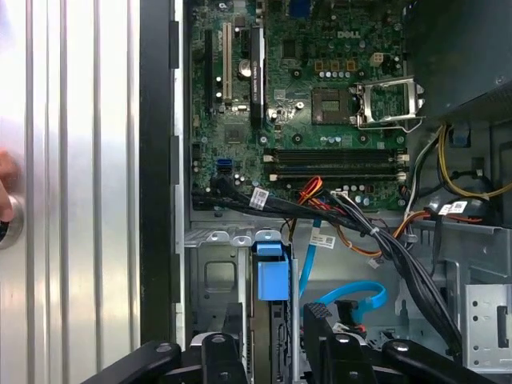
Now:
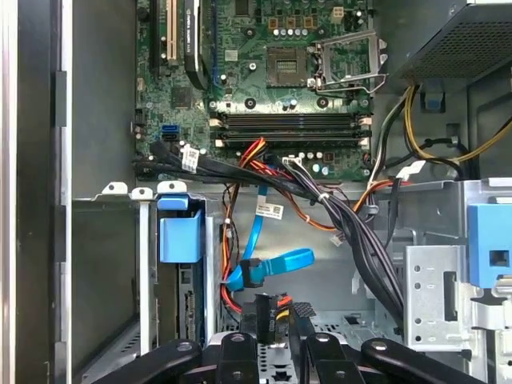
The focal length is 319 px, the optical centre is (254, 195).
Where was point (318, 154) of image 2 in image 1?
[361, 187]
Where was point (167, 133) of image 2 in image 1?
[222, 166]
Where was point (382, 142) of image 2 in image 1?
[416, 175]
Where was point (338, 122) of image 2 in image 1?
[377, 157]
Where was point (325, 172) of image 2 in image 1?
[366, 203]
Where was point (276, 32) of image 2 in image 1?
[322, 74]
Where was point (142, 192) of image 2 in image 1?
[241, 240]
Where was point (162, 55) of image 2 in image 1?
[217, 94]
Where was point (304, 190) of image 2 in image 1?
[356, 224]
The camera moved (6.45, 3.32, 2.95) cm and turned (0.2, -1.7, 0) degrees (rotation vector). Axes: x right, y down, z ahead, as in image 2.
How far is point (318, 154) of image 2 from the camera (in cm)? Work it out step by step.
Match in image 1: (361, 187)
Lens distortion: small
With the camera's turn undone = (361, 187) rotated by (-0.2, 1.7, 0) degrees = (372, 188)
Shift in x = 372 - 318 = 54 px
Pixels from centre = 372 - 254 = 118 px
Depth = (focal length × move right - pixels from centre × move ahead) / shift = (319 × 6.45 - 118 × 2.95) / 54 = (2057.55 - 348.1) / 54 = 1709.45 / 54 = 31.7 cm
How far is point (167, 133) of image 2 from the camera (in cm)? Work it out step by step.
Match in image 1: (222, 166)
Lens distortion: small
With the camera's turn undone = (222, 166) rotated by (-0.2, 1.7, 0) degrees = (232, 167)
Shift in x = 232 - 167 = 65 px
Pixels from centre = 232 - 254 = -22 px
Depth = (focal length × move right - pixels from centre × move ahead) / shift = (319 × 6.45 - (-22) × 2.95) / 65 = (2057.55 - (-64.9)) / 65 = 2122.45 / 65 = 32.7 cm
